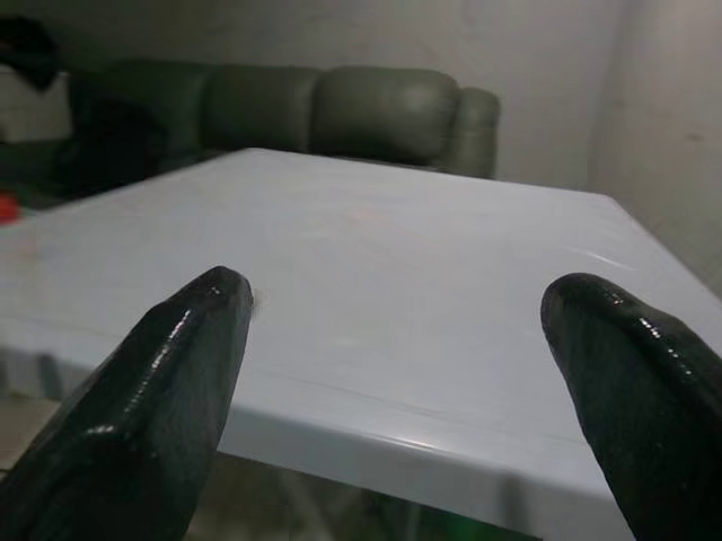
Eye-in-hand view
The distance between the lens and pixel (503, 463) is 22 cm.
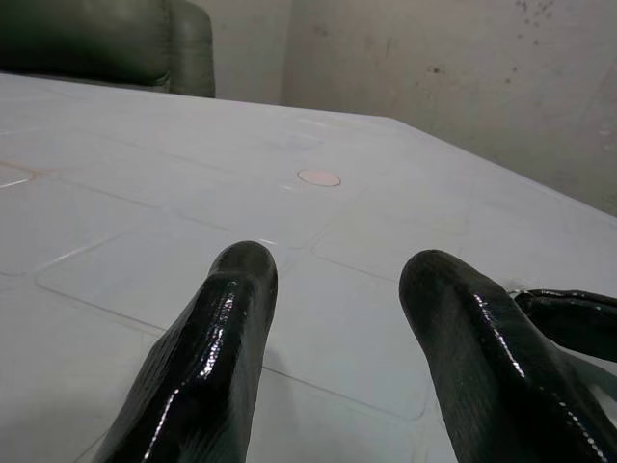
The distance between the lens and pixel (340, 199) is 39 cm.
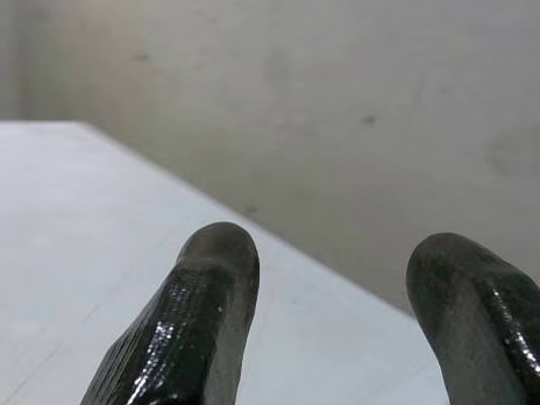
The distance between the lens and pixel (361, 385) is 28 cm.
